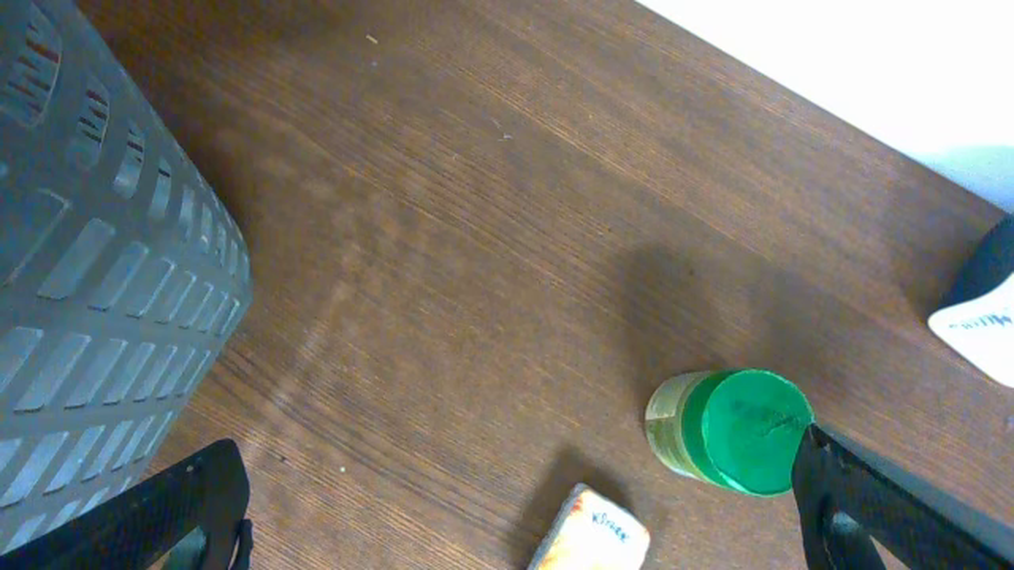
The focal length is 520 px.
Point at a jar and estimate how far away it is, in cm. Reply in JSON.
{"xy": [732, 428], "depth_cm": 27.1}
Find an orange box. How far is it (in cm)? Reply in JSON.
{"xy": [590, 535], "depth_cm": 30.5}
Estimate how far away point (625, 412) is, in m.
0.352
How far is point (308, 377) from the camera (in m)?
0.333
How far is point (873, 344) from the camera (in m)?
0.384
